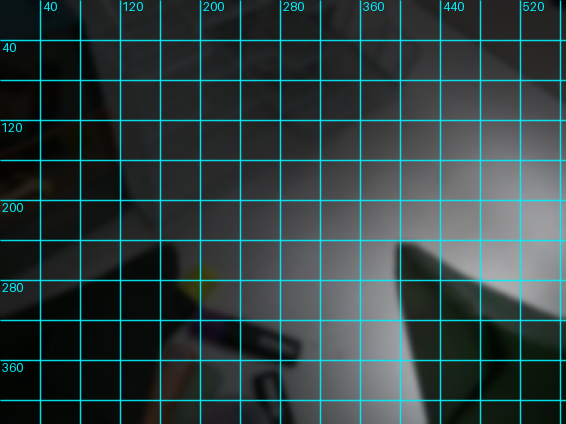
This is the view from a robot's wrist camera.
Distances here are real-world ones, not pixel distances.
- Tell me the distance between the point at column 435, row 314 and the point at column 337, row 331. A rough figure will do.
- 347 mm
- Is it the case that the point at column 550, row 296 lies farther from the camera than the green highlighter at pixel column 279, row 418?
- yes
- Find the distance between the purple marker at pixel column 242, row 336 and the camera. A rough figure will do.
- 409 mm
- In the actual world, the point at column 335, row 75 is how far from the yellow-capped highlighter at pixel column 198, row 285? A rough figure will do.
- 367 mm
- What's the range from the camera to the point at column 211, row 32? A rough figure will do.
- 631 mm
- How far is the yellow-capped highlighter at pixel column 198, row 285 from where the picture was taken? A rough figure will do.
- 427 mm
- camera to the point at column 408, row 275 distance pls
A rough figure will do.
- 129 mm
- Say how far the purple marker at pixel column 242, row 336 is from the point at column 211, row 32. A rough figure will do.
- 438 mm
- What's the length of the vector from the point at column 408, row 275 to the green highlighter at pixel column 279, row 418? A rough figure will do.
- 296 mm
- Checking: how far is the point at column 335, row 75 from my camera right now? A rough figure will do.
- 626 mm
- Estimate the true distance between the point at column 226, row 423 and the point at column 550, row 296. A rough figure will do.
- 381 mm
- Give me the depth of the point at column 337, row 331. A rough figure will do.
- 437 mm
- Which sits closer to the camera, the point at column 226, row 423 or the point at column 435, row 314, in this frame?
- the point at column 435, row 314
